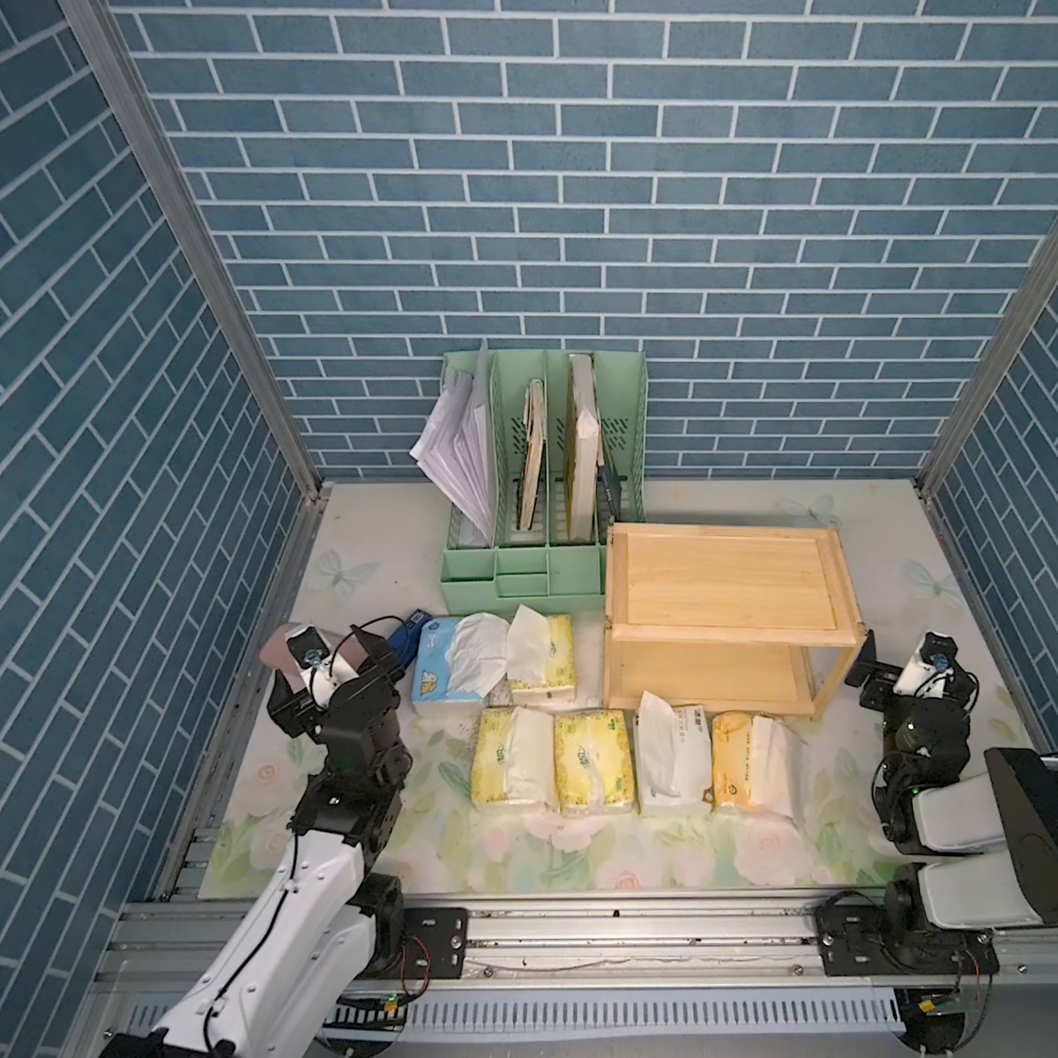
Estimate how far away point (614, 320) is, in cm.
101.3
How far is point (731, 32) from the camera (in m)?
0.73
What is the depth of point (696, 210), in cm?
88.7
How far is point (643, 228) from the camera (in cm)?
90.5
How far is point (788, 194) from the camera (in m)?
0.87
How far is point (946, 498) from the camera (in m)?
1.24
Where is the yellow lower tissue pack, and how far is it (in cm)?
(596, 763), 85.4 cm
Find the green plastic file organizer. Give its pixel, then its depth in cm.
(533, 562), 102.1 cm
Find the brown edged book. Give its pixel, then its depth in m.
(535, 393), 1.074 m
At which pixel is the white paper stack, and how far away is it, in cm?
(456, 444), 92.3 cm
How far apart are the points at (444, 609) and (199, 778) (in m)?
0.41
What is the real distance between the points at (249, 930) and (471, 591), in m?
0.57
